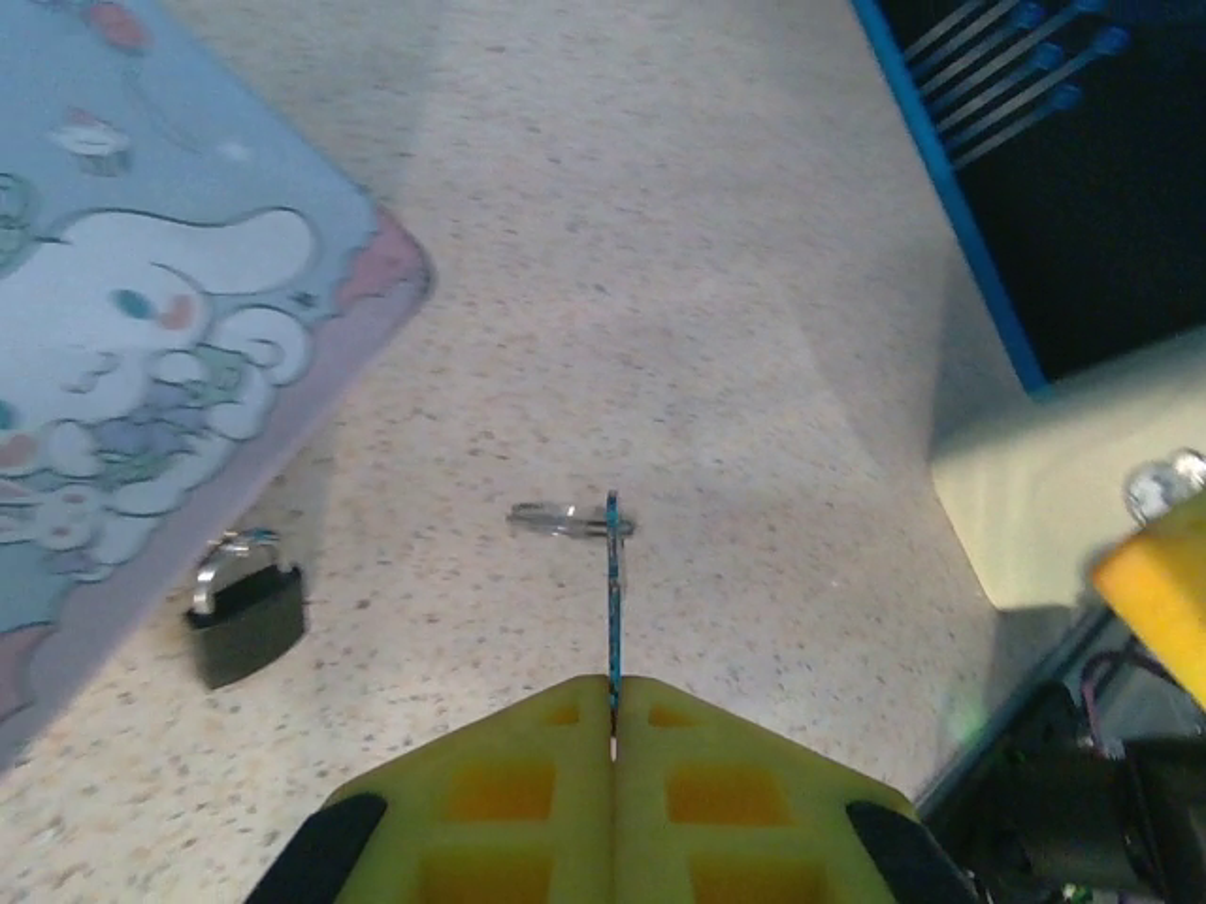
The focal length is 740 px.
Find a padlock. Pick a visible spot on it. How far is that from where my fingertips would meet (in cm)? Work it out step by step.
Where the fingertips would meet: pixel (612, 720), depth ≈ 9.3 cm
Padlock: pixel (245, 622), depth ≈ 19.6 cm
Forward = object depth − fingertip depth = 19.6 − 9.3 = 10.3 cm
Right of the fingertips ≈ -9.7 cm
Down from the fingertips ≈ 1.2 cm
Straight-line distance = √(forward² + right² + down²) = √(10.3² + (-9.7)² + 1.2²) = 14.2 cm
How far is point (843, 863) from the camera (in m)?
0.054
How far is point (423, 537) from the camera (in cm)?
25.9
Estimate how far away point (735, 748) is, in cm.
7.1
